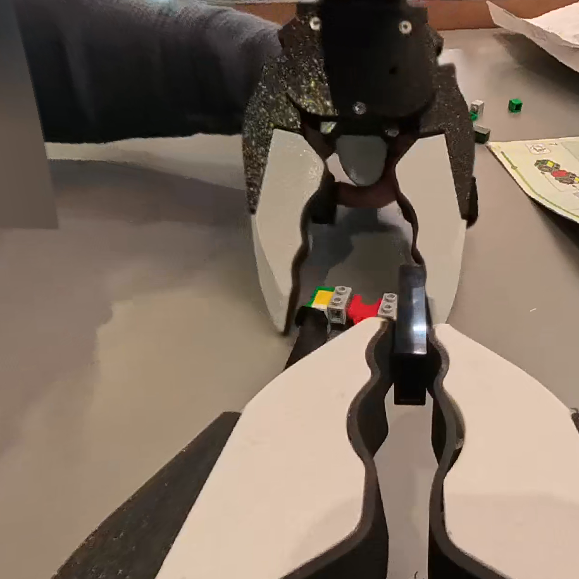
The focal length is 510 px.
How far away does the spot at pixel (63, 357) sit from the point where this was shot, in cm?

26.5 centimeters

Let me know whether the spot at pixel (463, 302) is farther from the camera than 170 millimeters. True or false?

true

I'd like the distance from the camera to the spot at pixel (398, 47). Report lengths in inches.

9.7 inches

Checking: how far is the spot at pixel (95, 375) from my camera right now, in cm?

25.2 centimeters

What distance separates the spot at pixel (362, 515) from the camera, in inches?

2.7 inches

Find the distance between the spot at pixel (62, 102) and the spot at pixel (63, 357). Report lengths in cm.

17.4 centimeters

